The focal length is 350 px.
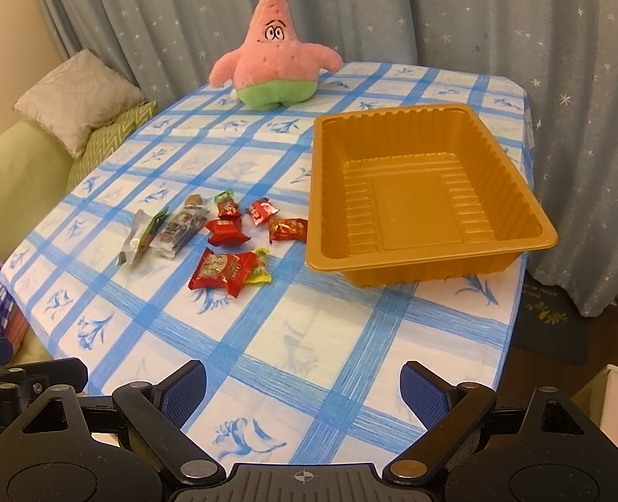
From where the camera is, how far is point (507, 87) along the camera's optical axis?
624 millimetres

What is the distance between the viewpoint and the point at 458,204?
39.0 cm

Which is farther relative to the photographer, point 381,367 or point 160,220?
point 160,220

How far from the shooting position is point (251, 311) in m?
0.343

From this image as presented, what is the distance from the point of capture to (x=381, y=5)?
67.2cm

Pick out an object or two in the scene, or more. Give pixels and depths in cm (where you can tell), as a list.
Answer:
- ridged orange plastic tray (429,266)
- soft pink star toy (273,58): 58.1 cm

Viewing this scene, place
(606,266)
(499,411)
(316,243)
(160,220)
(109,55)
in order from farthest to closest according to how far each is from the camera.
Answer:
(109,55) → (606,266) → (160,220) → (316,243) → (499,411)

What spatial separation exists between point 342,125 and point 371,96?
24.7cm

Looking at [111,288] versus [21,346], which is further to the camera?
[21,346]

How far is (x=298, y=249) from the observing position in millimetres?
391

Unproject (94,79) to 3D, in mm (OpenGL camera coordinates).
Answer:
(-889, 744, -1188)

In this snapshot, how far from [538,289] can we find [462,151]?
0.944 metres

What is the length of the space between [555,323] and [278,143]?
42.06 inches

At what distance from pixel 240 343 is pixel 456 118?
15.46 inches

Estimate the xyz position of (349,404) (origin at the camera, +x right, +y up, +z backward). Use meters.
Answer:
(0.032, -0.119, -0.259)

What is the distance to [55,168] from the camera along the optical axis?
1166mm

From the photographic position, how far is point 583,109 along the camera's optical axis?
643mm

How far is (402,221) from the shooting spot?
1.272ft
